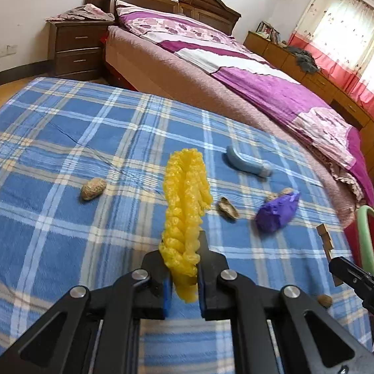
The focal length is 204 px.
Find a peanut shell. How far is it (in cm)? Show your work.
Pixel: (228, 209)
Edges: (218, 200), (236, 220)
Apparent span = sqrt((236 - 218)^2 + (220 - 200)^2) = 27 px
Actual span: about 2.7 cm
Distance from the camera = focal length * actual span / apparent span = 204 * 2.7 / 27 = 20.4 cm
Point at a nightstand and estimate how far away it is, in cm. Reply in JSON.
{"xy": [77, 47], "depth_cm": 106.9}
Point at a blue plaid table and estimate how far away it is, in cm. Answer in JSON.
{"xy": [24, 229], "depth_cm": 12.1}
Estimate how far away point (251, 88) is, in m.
0.78
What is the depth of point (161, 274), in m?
0.08
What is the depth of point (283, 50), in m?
2.35
